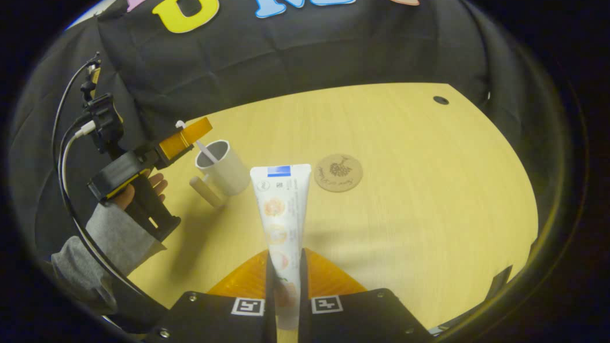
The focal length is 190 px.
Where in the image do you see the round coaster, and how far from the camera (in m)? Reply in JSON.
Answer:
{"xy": [338, 172], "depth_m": 0.356}

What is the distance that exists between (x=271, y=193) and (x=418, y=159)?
0.344 meters

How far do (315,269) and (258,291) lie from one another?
0.141 feet

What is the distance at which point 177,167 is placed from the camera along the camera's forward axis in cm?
47.1

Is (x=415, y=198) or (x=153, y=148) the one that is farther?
(x=415, y=198)

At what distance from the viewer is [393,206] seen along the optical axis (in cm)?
28.4

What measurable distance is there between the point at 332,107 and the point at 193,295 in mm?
569

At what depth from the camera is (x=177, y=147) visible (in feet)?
0.571

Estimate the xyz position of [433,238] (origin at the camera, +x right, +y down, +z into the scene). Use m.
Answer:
(0.208, 0.119, 0.225)

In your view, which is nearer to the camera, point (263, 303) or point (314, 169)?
point (263, 303)

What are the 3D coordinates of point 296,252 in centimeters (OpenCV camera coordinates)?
(-0.4, 6.3, 11.7)

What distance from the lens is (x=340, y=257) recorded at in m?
0.246

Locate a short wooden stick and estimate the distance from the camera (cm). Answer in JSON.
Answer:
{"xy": [205, 191], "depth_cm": 27.7}

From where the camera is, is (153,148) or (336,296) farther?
(153,148)

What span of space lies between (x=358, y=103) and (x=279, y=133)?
0.864ft

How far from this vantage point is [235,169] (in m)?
0.327

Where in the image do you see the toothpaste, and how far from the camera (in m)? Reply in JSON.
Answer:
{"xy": [281, 215], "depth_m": 0.108}

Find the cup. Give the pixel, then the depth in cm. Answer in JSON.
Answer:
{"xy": [223, 168], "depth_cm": 30.1}

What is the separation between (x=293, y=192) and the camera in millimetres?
106

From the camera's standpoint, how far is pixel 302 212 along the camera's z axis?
0.111 meters

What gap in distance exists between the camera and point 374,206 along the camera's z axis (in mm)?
293
